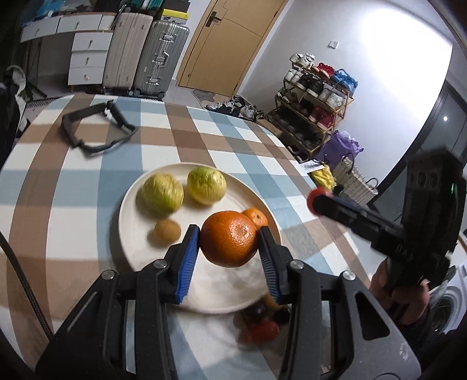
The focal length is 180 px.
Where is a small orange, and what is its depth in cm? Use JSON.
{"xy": [227, 236], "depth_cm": 10.7}
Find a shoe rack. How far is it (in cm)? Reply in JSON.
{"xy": [339, 114], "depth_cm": 132.7}
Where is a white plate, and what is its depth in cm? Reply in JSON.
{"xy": [218, 289], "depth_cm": 16.6}
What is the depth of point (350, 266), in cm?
28.5
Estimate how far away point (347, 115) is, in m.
1.347
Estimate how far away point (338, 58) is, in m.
1.265
